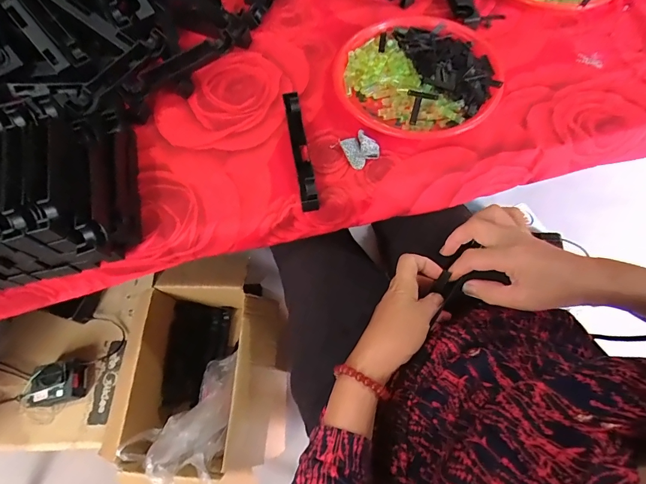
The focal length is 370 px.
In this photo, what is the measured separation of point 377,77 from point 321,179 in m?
0.203

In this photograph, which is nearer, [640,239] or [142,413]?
[142,413]

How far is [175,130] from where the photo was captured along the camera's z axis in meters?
0.594

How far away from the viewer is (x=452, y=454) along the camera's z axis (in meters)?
0.261

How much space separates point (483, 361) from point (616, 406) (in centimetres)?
10.9

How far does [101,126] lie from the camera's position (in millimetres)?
515

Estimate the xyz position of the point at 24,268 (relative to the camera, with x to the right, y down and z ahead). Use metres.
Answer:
(-0.369, 0.032, 0.458)

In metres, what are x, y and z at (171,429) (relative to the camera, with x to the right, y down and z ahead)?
(-0.253, 0.313, 0.615)

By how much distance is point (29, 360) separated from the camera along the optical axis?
767mm

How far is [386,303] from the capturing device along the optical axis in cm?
38.8

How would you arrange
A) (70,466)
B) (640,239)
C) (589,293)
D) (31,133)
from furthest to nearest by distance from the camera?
(640,239), (70,466), (31,133), (589,293)

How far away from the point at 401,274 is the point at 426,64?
366 mm

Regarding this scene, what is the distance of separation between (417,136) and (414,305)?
0.275 m

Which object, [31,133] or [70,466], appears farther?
[70,466]

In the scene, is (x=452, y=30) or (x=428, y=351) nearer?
(x=428, y=351)

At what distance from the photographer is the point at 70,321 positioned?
796 millimetres

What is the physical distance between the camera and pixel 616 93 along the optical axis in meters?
0.633

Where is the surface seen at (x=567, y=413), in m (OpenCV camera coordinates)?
(0.173, 0.121, 0.261)

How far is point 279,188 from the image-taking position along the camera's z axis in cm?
54.2

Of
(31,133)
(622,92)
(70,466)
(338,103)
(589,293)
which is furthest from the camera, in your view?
(70,466)

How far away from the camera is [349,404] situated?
1.089ft

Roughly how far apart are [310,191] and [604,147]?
19.03 inches

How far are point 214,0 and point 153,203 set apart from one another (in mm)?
375
